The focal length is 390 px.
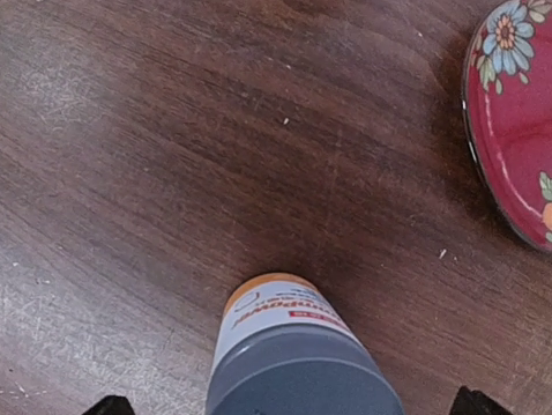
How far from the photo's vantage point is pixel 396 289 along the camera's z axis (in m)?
0.19

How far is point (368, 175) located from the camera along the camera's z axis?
0.19 meters

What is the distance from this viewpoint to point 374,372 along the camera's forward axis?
84mm

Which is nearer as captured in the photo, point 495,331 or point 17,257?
point 17,257

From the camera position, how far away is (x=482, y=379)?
0.653 feet

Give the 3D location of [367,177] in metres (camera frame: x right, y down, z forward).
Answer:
(0.046, -0.015, 0.191)

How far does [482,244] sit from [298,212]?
0.346 feet

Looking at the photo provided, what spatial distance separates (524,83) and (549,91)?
21 millimetres

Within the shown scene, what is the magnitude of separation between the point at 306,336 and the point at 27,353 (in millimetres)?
177

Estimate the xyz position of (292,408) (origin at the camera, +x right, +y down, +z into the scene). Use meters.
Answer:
(0.004, 0.046, 0.082)

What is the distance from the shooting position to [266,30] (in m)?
0.19

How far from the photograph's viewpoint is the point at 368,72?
190 mm

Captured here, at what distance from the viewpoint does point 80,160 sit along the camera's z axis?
0.18 meters

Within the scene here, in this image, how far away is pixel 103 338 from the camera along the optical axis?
18.3 centimetres

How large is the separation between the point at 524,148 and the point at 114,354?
25.1cm
